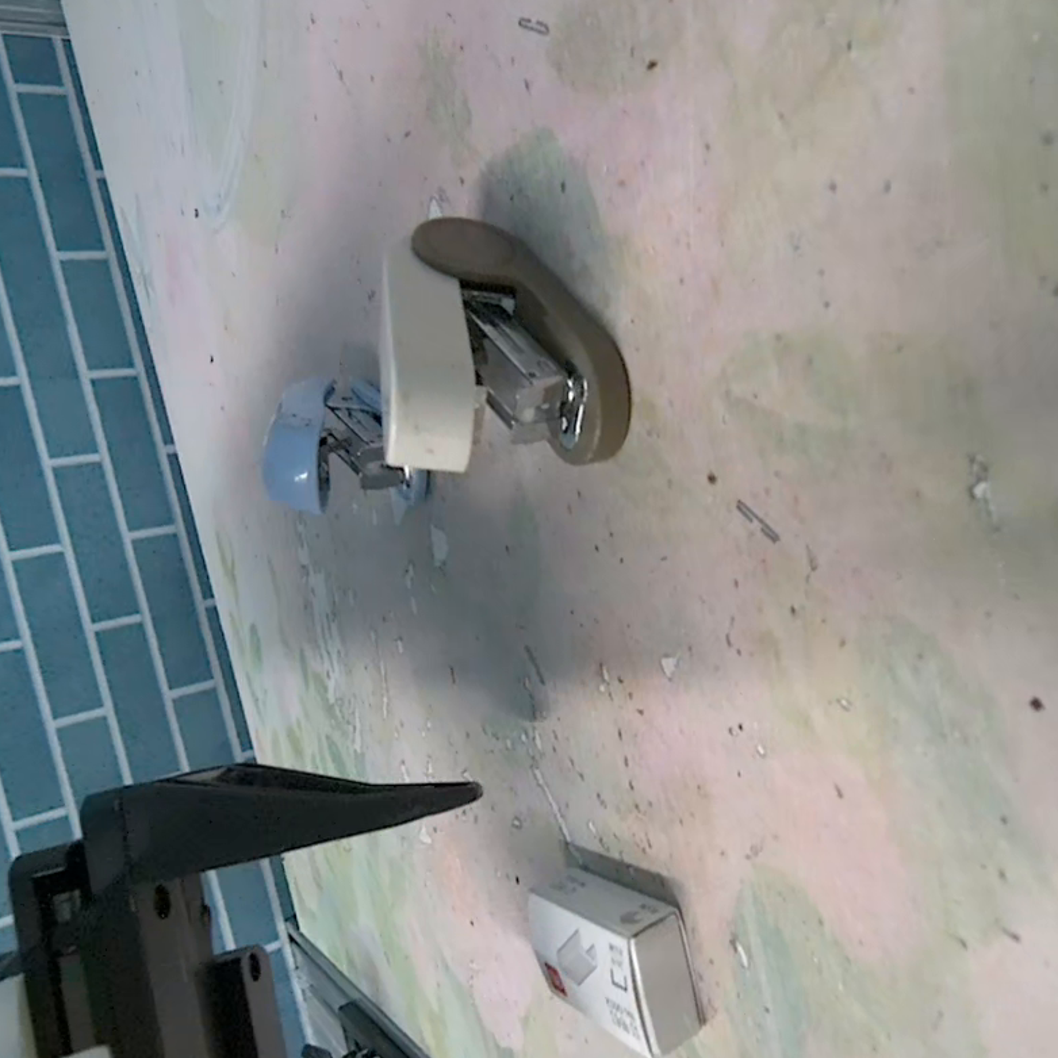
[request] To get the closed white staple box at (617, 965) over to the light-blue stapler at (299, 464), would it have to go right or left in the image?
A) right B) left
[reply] B
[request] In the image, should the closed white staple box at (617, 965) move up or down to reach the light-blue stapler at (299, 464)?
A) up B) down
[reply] A
